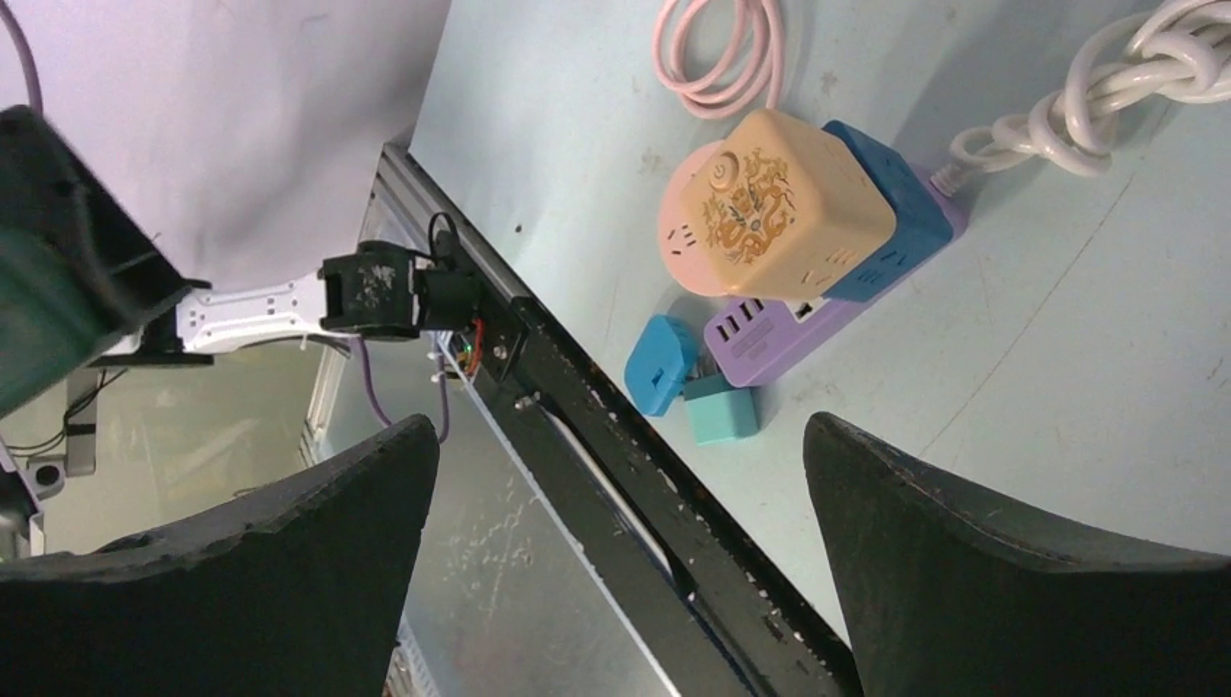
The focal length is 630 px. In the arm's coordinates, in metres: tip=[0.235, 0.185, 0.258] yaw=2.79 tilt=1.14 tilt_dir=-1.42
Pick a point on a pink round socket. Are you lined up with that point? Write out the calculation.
Pink round socket: at (694, 275)
Spot straight below the gripper: (975, 392)
Error right in the image ≈ -0.159 m
Error up in the image ≈ 0.076 m
Image right, in the arm's axes = (cos(yaw), sin(yaw)) = (cos(2.79), sin(2.79)) = (-0.939, 0.344)
Image up, in the arm's axes = (-sin(yaw), cos(yaw)) = (-0.344, -0.939)
Move = error right · image right + error up · image up = -0.159 · (-0.939, 0.344) + 0.076 · (-0.344, -0.939) = (0.123, -0.126) m
Goal = tip + move = (0.235, 0.185) + (0.123, -0.126) = (0.358, 0.059) m
Distance to move = √(0.123² + (-0.126)²) = 0.176 m
Lined up (within 0.02 m)? 0.176 ≥ 0.02, so no
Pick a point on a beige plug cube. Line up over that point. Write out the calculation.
Beige plug cube: at (788, 211)
Spot straight below the gripper: (975, 392)
Error right in the image ≈ -0.012 m
Error up in the image ≈ 0.069 m
Image right, in the arm's axes = (cos(yaw), sin(yaw)) = (cos(2.79), sin(2.79)) = (-0.939, 0.344)
Image up, in the arm's axes = (-sin(yaw), cos(yaw)) = (-0.344, -0.939)
Move = error right · image right + error up · image up = -0.012 · (-0.939, 0.344) + 0.069 · (-0.344, -0.939) = (-0.012, -0.069) m
Goal = tip + move = (0.235, 0.185) + (-0.012, -0.069) = (0.223, 0.116) m
Distance to move = √((-0.012)² + (-0.069)²) = 0.070 m
Lined up already (within 0.02 m)? 0.070 ≥ 0.02, so no
